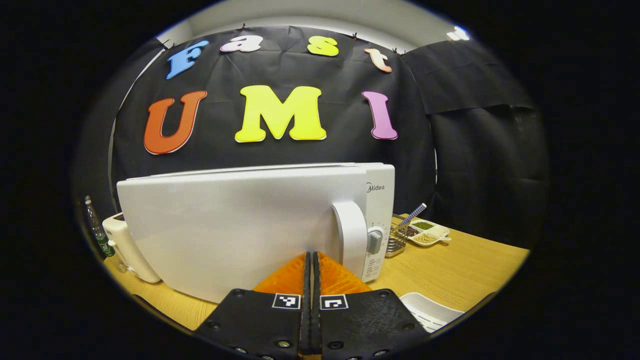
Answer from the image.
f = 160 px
* **the surface at (304, 278) observed depth:** 9.4 cm
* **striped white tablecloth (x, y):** not in frame
* **the closed microwave oven seen at (240, 225) z-depth:** 12.3 cm
* **the curved handle depth value:** 12.3 cm
